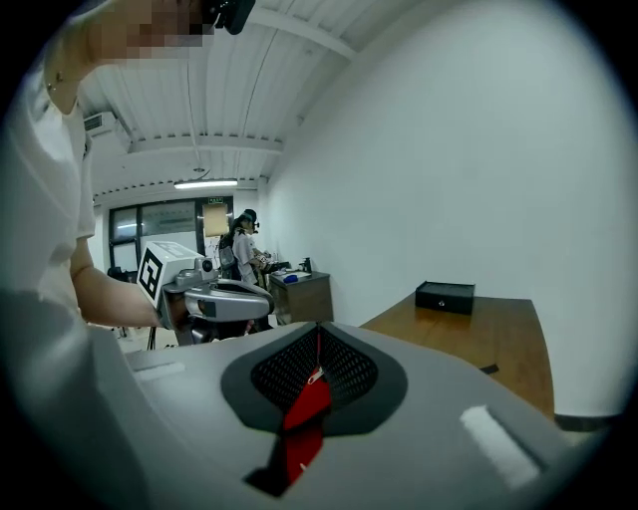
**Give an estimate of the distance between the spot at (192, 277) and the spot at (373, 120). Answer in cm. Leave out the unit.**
129.9

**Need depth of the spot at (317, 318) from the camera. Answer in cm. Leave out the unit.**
148.4

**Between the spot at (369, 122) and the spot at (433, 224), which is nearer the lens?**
spot at (433, 224)

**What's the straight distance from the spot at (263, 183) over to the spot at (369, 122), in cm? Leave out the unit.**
332.5

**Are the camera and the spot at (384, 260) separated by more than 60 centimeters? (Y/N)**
Y

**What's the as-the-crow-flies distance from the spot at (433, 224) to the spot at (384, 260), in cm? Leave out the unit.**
39.4

